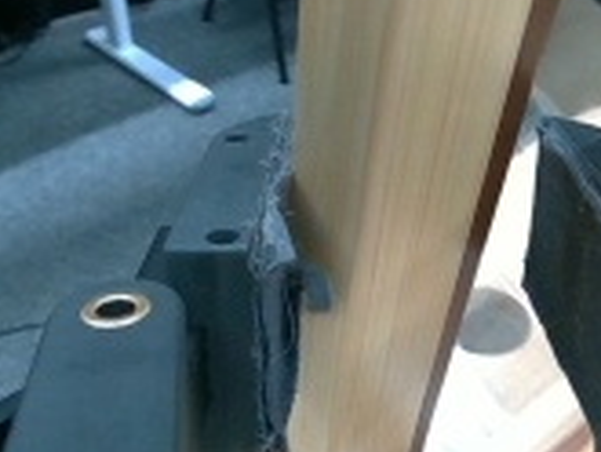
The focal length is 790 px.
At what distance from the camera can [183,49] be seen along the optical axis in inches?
82.22

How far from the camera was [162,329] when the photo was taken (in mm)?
72

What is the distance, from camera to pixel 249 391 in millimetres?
84

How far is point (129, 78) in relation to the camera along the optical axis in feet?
6.481

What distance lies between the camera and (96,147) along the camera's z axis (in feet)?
5.724

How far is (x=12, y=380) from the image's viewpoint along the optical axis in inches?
49.52

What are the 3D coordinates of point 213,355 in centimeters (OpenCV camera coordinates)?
(-0.9, 1.3, 8.3)

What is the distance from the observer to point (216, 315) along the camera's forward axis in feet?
0.267

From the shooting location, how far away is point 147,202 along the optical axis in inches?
62.60

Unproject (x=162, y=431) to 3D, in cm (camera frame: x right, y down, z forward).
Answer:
(-1.0, 1.5, 6.1)

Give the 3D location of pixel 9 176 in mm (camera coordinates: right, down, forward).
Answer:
(-596, -102, 1674)

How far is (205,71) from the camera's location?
78.43 inches
